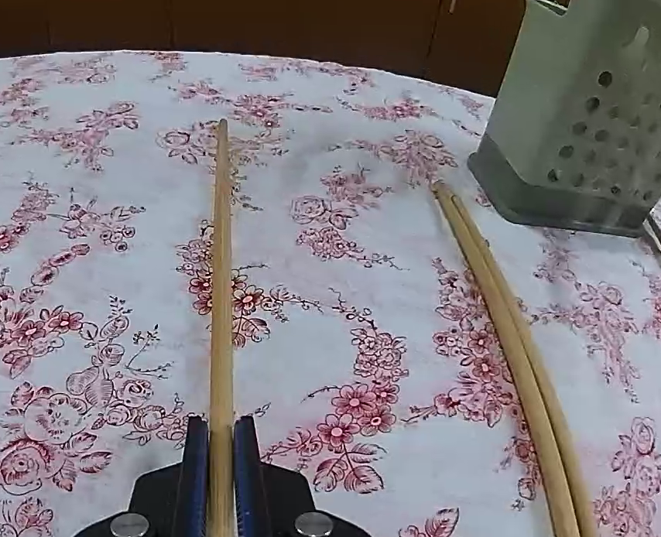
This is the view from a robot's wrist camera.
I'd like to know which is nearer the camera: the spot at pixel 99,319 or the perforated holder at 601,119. The spot at pixel 99,319.
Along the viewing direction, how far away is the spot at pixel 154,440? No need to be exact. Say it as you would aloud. Twelve centimetres.
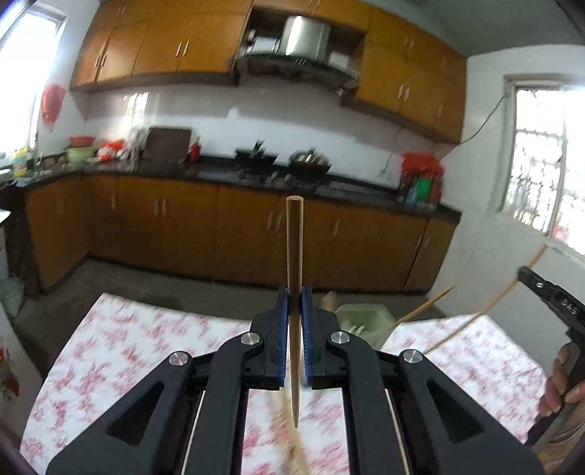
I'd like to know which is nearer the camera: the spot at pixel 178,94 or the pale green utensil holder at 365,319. The pale green utensil holder at 365,319.
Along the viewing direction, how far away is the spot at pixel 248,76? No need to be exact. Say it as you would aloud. One hundred fifty-nine centimetres.
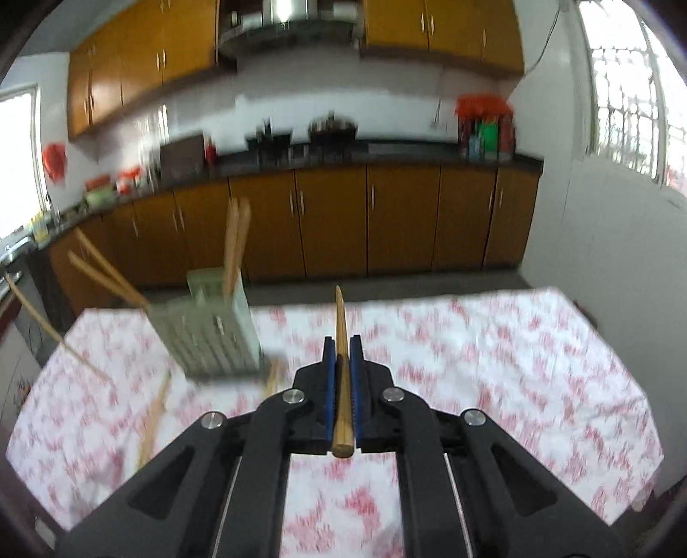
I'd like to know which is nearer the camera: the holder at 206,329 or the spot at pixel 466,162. The holder at 206,329.
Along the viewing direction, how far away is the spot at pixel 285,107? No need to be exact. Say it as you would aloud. One hundred fifty-six centimetres.
